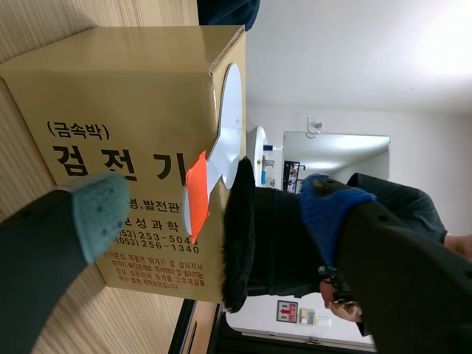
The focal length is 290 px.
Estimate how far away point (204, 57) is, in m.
0.128
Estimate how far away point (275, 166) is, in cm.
245.3
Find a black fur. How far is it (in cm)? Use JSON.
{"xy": [240, 237], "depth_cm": 17.1}
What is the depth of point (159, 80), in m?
0.117
